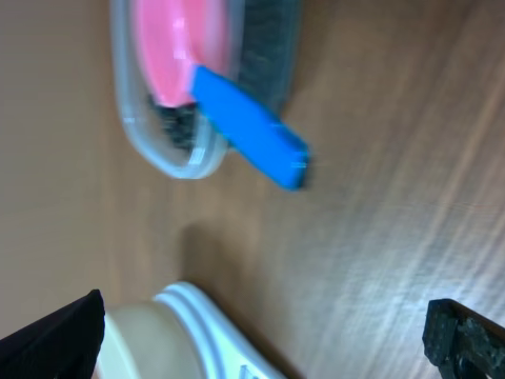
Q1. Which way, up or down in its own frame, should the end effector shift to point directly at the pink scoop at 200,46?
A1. Up

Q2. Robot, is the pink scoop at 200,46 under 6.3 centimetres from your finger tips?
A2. No

